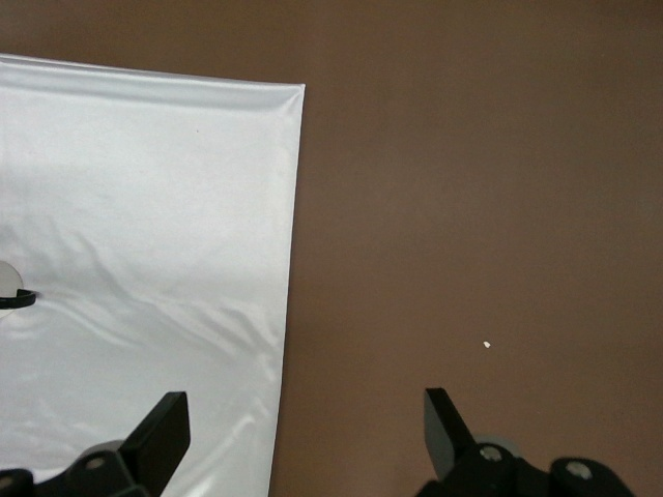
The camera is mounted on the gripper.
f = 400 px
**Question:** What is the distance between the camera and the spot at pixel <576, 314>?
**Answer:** Around 59.8 cm.

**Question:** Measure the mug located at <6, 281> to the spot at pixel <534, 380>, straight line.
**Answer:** Around 79.1 cm.

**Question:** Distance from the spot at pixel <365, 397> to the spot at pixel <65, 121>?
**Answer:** Around 59.5 cm.

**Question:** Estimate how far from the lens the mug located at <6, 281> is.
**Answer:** Around 57.4 cm.

